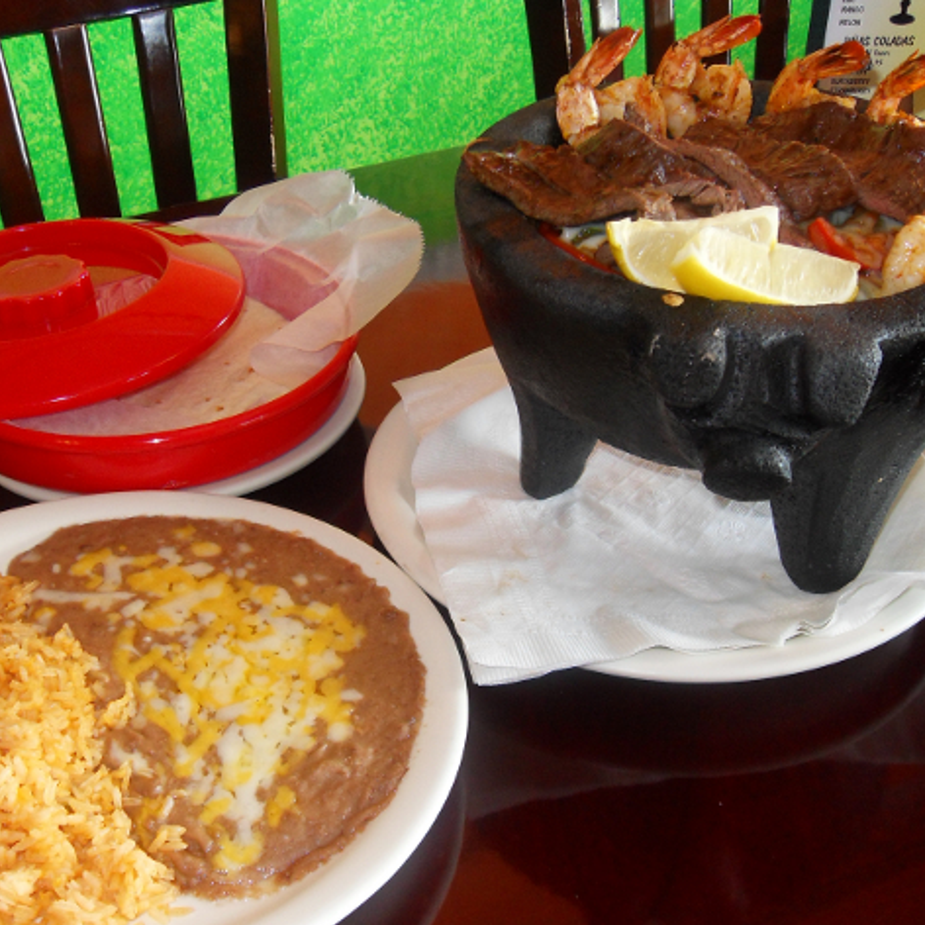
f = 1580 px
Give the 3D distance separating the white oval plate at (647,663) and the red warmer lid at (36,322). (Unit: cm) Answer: Looks like 31.3 cm.
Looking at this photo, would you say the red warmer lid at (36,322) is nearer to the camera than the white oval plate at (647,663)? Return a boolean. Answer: False
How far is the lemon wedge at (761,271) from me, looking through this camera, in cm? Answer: About 56.1 cm.
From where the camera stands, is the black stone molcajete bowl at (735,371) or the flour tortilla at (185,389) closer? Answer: Pretty sure it's the black stone molcajete bowl.
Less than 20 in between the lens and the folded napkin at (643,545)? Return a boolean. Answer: False
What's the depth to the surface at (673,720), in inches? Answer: Its depth is about 23.8 in.
